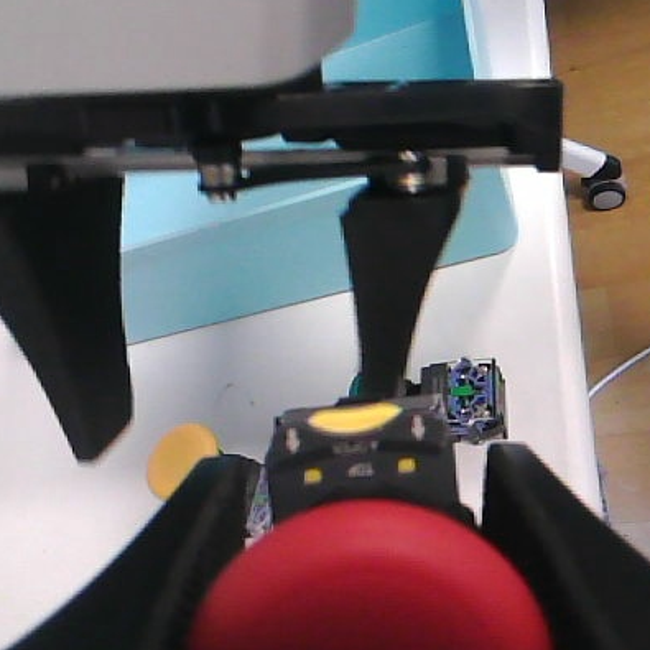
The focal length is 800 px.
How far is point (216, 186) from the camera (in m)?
0.162
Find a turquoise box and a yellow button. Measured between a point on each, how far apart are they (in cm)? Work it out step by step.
Turquoise box: at (204, 262), depth ≈ 44.9 cm
Yellow button: at (190, 443), depth ≈ 37.9 cm
Gap across the image ≈ 8.5 cm
Depth gap = 44.9 − 37.9 = 7.0 cm
Straight-line distance = √(gap across the image² + depth gap²) = √(8.5² + 7.0²) = 11.0 cm
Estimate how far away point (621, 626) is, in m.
0.066
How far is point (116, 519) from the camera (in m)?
0.463
